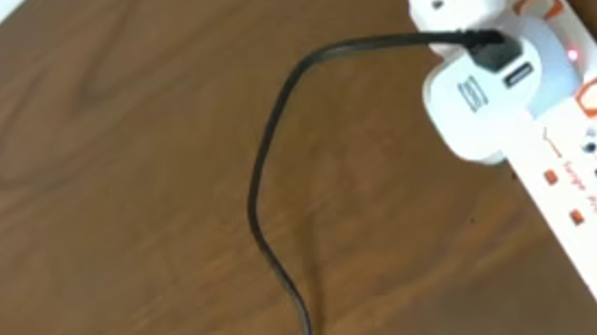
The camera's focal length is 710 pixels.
Question: Measure how far the point at [167, 33] and the point at [162, 174] are from each other. Use mm.
Answer: 96 mm.

Question: Depth check: which is nearer the camera, the point at [3, 125] or the point at [379, 165]?
Answer: The point at [379, 165].

Question: Where along the depth axis is the point at [475, 309], counting from the camera, in mm?
Answer: 362 mm.

Question: Depth to the point at [167, 33], please. Use mm.
Answer: 498 mm.

Question: how far away is the point at [162, 174] from the camera in this shot
Use mm.
Answer: 485 mm.

Question: What's the z-distance of the point at [556, 224] from the camera, in mm?
Answer: 320 mm.

Question: From where this photo was taken, how far away is the point at [57, 312], in mm?
Answer: 521 mm.

Question: how far apart the point at [379, 165] and the point at [556, 224]
Use mm.
Answer: 114 mm.

